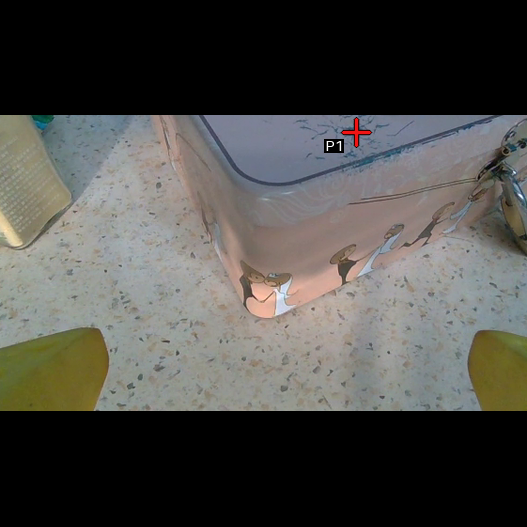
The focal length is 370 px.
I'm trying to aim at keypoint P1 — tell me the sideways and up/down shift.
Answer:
2.4 centimetres to the right; 4.1 centimetres up.
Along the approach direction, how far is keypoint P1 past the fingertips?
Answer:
6.0 centimetres.
